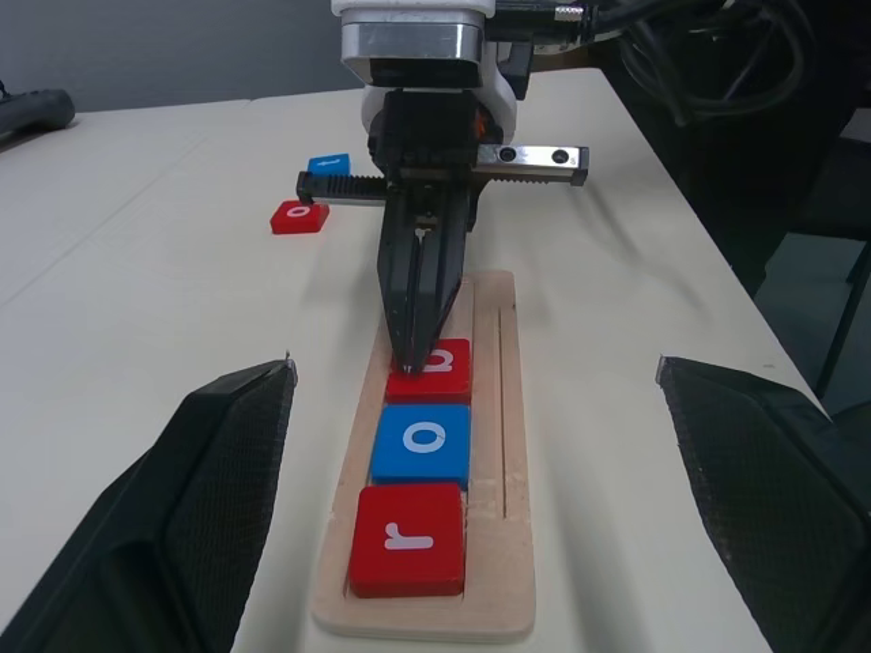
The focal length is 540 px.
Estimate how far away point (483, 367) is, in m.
0.204
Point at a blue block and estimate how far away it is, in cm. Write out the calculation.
Location: (422, 438)
Opposite edges: (376, 441), (468, 447)
Span in pixels = √((468 - 376)² + (447 - 441)²) = 92 px
Actual span ≈ 3.0 cm
Depth = focal length · actual span / span in pixels = 540 · 3.0 / 92 = 17.6 cm
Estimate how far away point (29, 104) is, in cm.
55.6
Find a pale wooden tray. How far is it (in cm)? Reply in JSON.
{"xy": [494, 611], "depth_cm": 13.3}
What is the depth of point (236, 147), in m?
0.477
